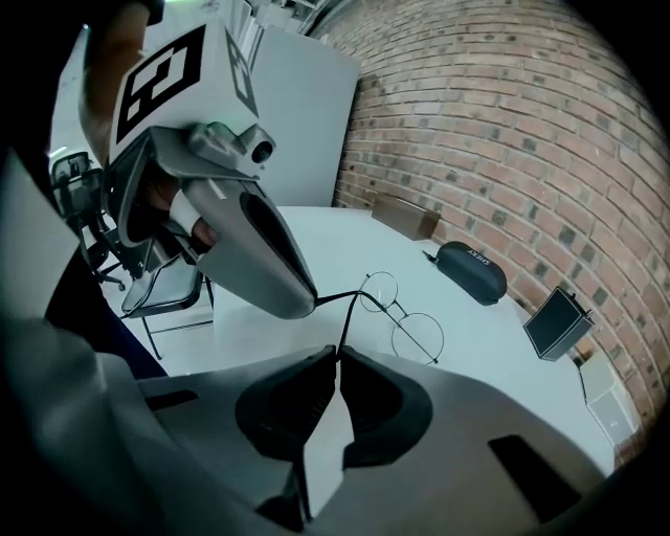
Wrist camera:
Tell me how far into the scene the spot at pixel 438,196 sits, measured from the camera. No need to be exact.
0.46 m.
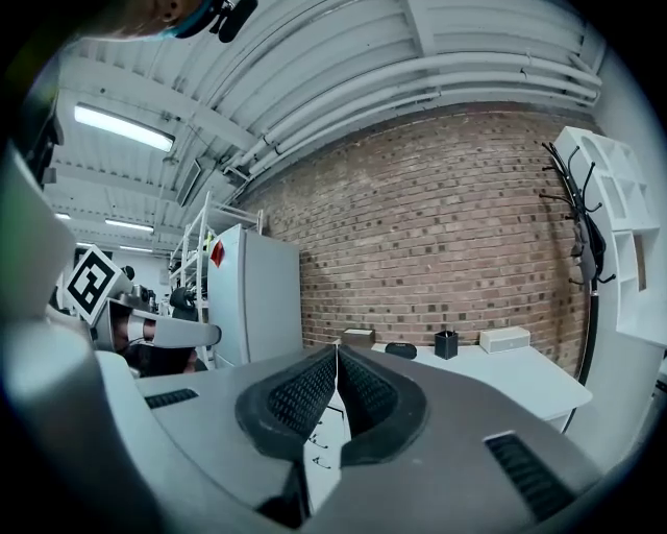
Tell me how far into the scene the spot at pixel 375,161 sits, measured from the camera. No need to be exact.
1.08 m.
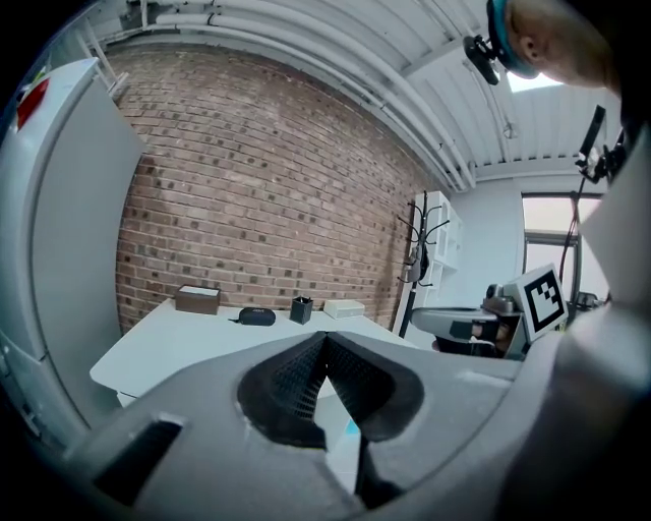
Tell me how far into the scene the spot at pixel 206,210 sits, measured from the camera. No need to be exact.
0.65 m.
